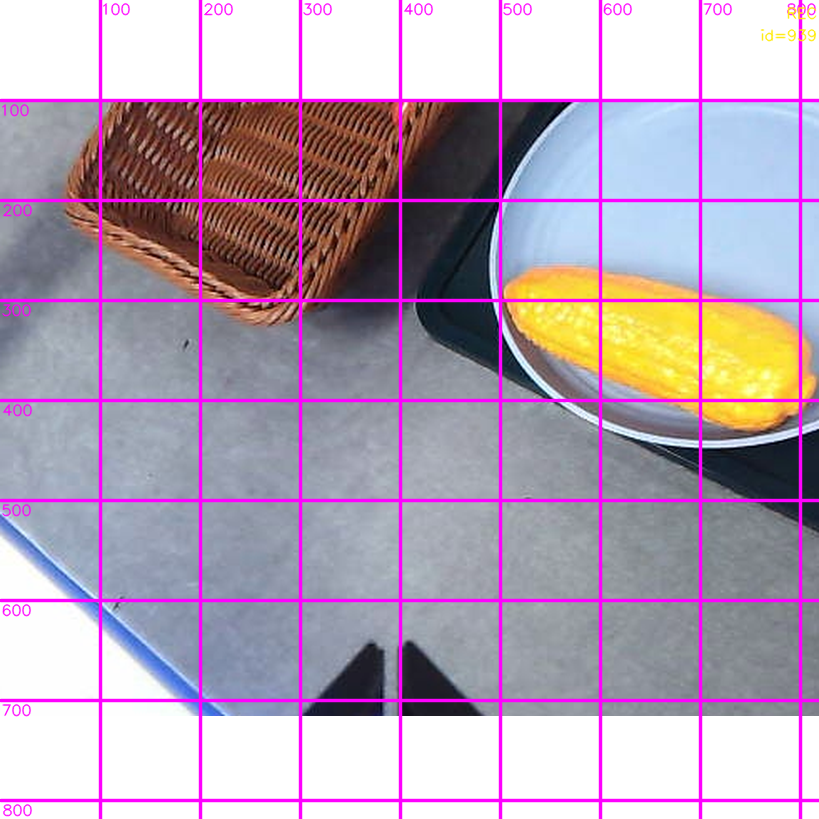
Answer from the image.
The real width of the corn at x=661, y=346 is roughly 4.6 cm.
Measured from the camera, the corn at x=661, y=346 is 31.2 cm away.
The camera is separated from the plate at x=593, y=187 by 38.2 cm.
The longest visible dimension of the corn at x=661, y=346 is 13.7 cm.
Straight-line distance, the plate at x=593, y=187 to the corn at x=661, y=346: 11.6 cm.
